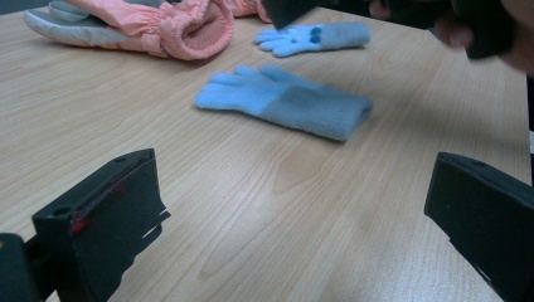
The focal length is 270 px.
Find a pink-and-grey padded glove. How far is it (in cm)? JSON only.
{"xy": [184, 30], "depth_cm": 24.6}
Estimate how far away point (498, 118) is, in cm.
22.4
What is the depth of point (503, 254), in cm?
6.4
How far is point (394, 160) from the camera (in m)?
0.18
